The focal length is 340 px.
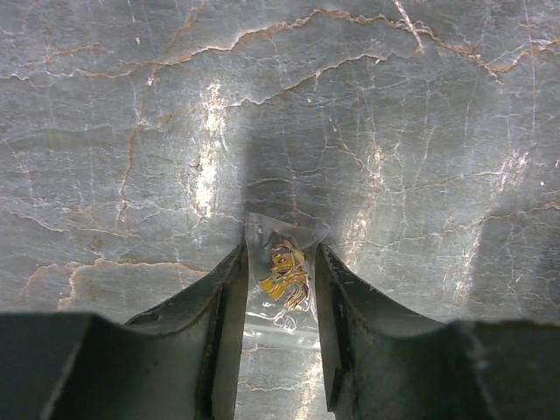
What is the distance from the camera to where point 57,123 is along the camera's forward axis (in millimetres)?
134

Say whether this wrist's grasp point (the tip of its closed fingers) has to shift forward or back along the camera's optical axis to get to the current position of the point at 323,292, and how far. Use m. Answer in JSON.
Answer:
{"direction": "back", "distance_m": 0.029}

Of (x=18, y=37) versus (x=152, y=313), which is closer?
(x=152, y=313)

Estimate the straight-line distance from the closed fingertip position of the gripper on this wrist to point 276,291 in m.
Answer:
0.020

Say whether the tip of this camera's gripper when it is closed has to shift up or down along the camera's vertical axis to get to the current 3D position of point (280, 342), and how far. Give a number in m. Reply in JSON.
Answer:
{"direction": "down", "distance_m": 0.045}

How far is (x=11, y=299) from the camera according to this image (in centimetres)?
16.0

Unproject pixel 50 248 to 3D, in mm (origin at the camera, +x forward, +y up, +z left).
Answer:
(152, -17, 105)

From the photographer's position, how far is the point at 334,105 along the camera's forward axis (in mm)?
132

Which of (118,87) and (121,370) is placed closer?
(121,370)

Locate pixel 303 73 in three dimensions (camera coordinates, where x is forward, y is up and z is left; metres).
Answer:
(0.128, 0.052, -0.007)

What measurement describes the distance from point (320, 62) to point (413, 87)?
0.037 metres

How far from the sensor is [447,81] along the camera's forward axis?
129mm

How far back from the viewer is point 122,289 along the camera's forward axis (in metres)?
0.158

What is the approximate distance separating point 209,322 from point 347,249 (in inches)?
3.47

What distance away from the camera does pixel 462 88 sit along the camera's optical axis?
130 millimetres

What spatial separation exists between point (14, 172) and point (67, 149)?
0.086ft

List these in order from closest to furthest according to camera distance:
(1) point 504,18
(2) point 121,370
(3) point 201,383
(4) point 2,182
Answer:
(2) point 121,370 < (3) point 201,383 < (1) point 504,18 < (4) point 2,182

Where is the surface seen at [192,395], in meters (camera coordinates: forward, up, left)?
(0.065, -0.035, 0.018)

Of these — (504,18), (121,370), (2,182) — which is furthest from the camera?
(2,182)

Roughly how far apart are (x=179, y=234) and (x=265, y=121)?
61mm

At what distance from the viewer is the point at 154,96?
0.430ft

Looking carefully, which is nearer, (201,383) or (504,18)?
(201,383)

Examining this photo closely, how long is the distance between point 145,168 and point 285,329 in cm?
9.7

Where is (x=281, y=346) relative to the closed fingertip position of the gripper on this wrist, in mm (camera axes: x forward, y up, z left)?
(19, -47, 0)

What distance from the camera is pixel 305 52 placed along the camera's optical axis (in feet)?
0.413

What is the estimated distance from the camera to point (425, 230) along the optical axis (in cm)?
14.8

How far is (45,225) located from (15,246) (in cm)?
1.9
